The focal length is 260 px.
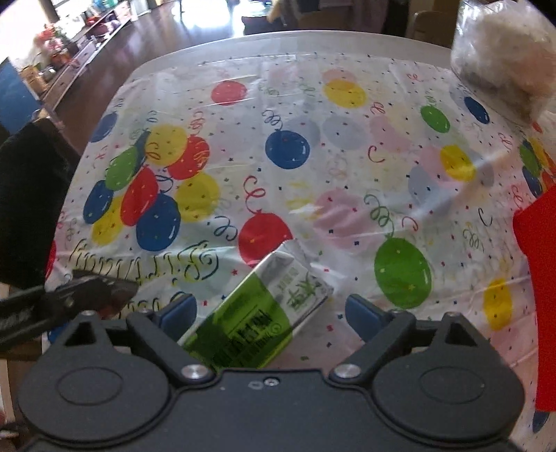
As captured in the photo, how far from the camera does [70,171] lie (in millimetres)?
386

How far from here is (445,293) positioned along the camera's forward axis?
0.157 metres

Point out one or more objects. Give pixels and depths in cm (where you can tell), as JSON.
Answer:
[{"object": "red box", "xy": [542, 278]}, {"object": "green snack packet", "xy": [257, 323], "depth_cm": 14.2}]

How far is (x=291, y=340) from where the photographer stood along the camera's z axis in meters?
0.142

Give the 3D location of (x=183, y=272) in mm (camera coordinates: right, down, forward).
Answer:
(-64, 25, 177)

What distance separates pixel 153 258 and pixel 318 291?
12.4cm

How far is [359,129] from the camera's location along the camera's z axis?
0.718 ft

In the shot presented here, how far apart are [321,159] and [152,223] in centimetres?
14.8

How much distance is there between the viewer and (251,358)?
0.136m

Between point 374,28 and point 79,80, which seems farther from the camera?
point 79,80

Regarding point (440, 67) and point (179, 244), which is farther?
point (440, 67)

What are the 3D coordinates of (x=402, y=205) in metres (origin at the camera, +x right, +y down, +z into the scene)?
(0.102, -0.025, 0.187)

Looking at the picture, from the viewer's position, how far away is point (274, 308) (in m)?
0.145

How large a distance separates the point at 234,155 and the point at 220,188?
34mm

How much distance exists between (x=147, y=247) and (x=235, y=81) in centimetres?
20.9

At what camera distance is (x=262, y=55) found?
0.283 metres

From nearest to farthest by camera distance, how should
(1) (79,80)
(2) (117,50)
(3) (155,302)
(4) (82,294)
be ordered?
(4) (82,294) < (3) (155,302) < (1) (79,80) < (2) (117,50)

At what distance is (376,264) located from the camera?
0.170 m
